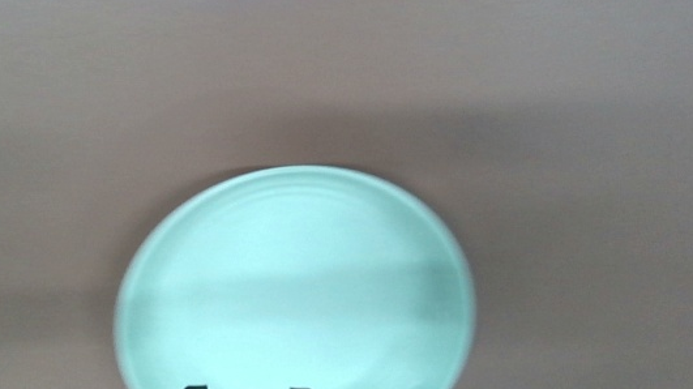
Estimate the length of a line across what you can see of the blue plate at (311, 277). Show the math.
Physical span ≈ 19.5 cm
Opposite edges: (123, 282), (473, 326)
Span in the image = √((473 − 123)² + (326 − 282)²) = 353 px
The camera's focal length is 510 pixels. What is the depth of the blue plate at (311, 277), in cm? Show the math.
Distance from the camera = focal length × physical span / span in the image = 510 × 19.5 / 353 = 28.2 cm
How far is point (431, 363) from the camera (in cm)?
30.9
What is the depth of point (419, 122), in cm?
27.1
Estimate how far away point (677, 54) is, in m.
0.268
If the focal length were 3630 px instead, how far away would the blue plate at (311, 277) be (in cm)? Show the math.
Distance from the camera = focal length × physical span / span in the image = 3630 × 19.5 / 353 = 200.5 cm
